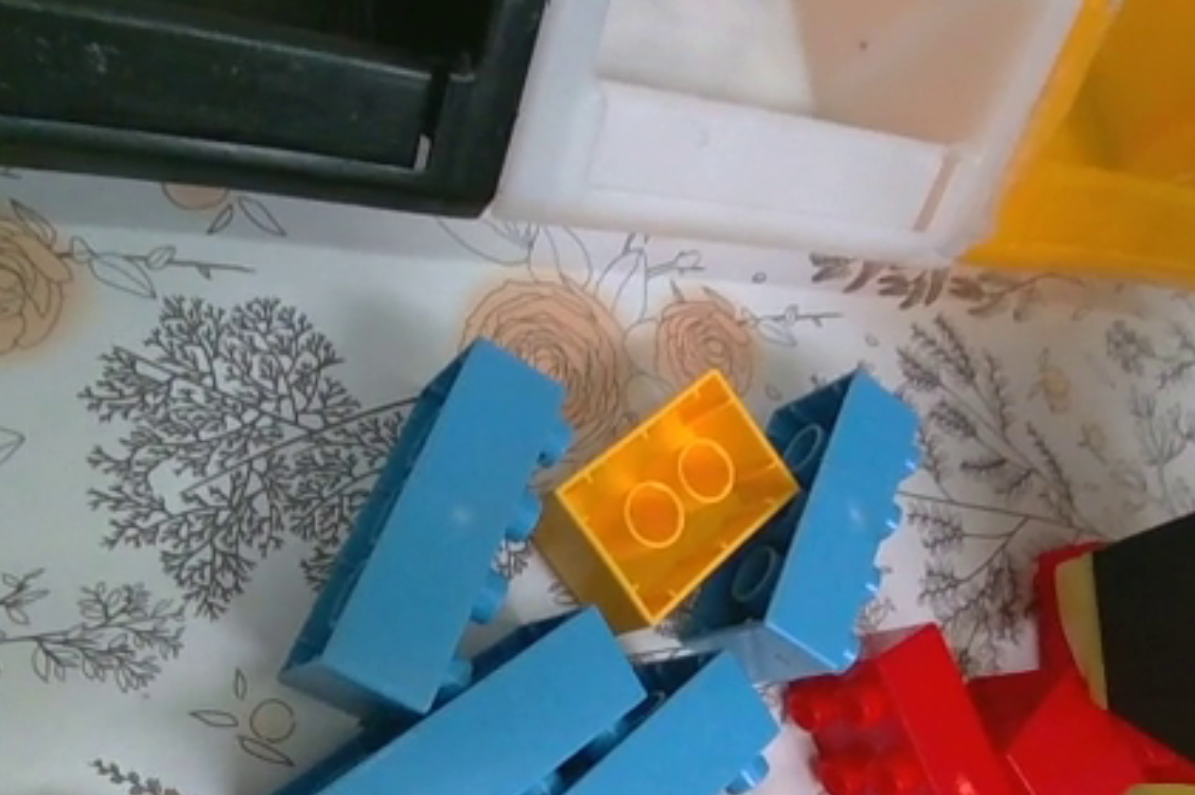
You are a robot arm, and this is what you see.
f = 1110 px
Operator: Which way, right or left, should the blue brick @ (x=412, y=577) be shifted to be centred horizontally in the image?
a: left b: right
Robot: b
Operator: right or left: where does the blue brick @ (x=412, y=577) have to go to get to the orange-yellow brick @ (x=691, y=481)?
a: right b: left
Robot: a
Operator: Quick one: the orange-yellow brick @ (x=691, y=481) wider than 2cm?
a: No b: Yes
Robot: b
